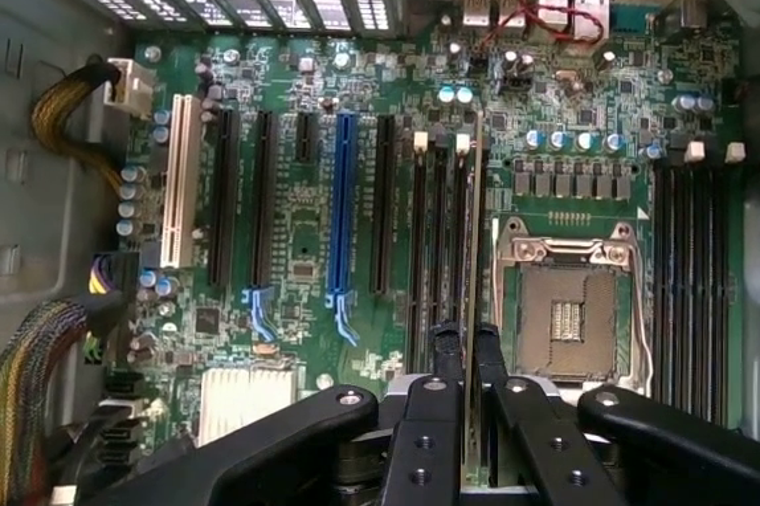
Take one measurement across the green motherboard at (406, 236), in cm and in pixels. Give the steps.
Physical size ≈ 27.2 cm
Edges: (122, 242), (653, 231)
Size in the image = sqrt((653 - 122)^2 + (242 - 231)^2) = 531 px
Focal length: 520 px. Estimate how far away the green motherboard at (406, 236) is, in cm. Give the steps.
Distance from the camera = focal length * physical size / size in the image = 520 * 27.2 / 531 = 26.6 cm
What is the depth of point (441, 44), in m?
0.275
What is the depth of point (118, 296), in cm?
21.1
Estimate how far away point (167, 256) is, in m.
0.251
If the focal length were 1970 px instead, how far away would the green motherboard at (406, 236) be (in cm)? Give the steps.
Distance from the camera = focal length * physical size / size in the image = 1970 * 27.2 / 531 = 100.9 cm
